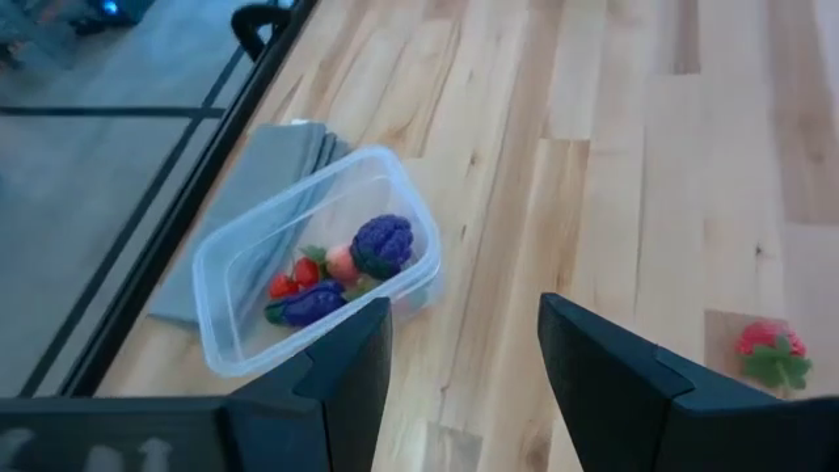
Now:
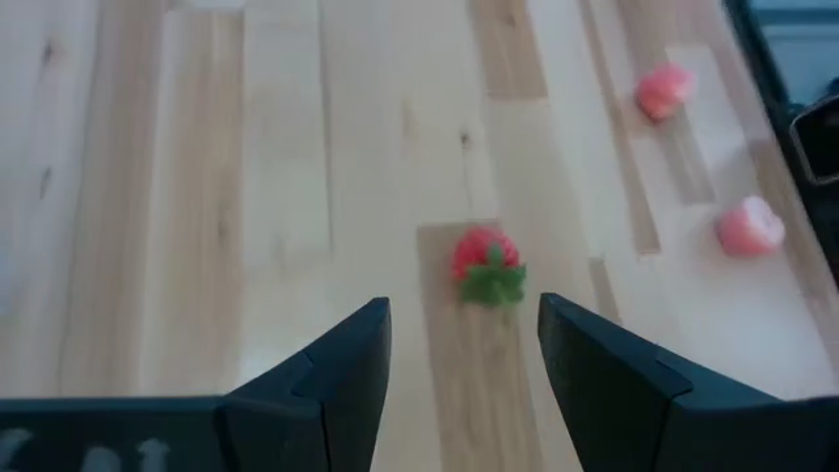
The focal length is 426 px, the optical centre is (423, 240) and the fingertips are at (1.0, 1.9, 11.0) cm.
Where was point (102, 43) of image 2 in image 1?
[501, 156]
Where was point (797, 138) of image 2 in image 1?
out of view
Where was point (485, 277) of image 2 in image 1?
[770, 358]
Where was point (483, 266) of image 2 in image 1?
[768, 349]
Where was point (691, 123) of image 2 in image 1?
out of view
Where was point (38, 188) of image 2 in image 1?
[458, 236]
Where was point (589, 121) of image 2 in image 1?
out of view
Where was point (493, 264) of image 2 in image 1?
[779, 350]
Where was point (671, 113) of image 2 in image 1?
out of view
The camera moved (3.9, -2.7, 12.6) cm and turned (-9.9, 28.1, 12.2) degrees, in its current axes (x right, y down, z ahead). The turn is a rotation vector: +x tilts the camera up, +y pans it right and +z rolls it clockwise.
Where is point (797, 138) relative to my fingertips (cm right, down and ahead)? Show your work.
In image 1: out of view, so can't triangulate
Depth by eye ≈ 24.5 cm
Right of the camera ≈ 21.8 cm
Down from the camera ≈ -6.0 cm
Offset = (right, down, depth) − fingertips = (21.8, -6.0, 24.5) − (1.0, 1.9, 11.0) = (20.8, -7.9, 13.5) cm
Between the fingers? no
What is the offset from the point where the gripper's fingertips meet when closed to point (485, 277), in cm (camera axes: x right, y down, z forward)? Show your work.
In image 1: (770, 358)
Lens distortion: small
Without the rotation = (770, 358) rotated by (9.9, -28.1, -12.2) degrees = (510, 225)
Parallax in y = 225 − 277 = -52 px
Pixels from centre = 225 − 240 = -15 px
Depth = (focal length × move down − pixels from centre × move ahead) / parallax = (426 × (-2.7) − (-15) × 12.6) / (-52) = (-1150.2 − (-189)) / (-52) = -961.2 / (-52) = 18.5 cm
Right of the camera = (x − centre x) × depth / focal length = (485 − 423) × 18.5 / 426 = 2.7 cm
Down from the camera = (y − centre y) × depth / focal length = (277 − 240) × 18.5 / 426 = 1.6 cm
Offset = (right, down, depth) − fingertips = (2.7, 1.6, 18.5) − (1.0, 1.9, 11.0) = (1.7, -0.3, 7.5) cm
Between the fingers? no
